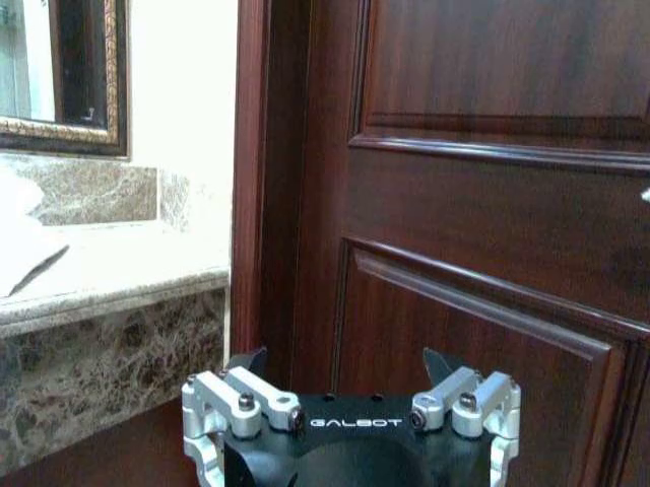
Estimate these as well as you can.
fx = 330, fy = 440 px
What's the distance to the spot at pixel (45, 445) from the camera position? [centimeters]
52.3

So how far away from us is the dark panelled wooden door at (488, 203) in this picture? [centimeters]
45.3

closest to cam between the spot at pixel (614, 207) and the spot at pixel (283, 179)?
spot at pixel (614, 207)

Tell me the distance from the viewpoint to the spot at pixel (281, 266). [centimeters]
68.7

Say the depth of the spot at pixel (64, 127). [centimeters]
72.8

